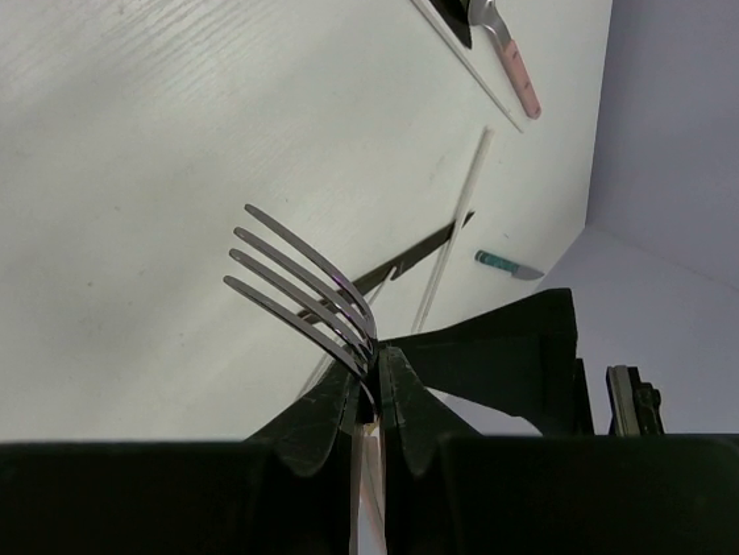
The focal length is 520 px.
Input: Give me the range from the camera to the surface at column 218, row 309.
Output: 31.5 centimeters
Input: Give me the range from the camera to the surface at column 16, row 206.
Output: 20.6 centimeters
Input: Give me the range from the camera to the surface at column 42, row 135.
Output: 20.2 centimeters
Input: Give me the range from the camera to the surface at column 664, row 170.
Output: 65.6 centimeters
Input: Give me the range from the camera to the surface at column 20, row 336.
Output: 23.2 centimeters
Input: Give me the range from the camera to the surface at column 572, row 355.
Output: 20.4 centimeters
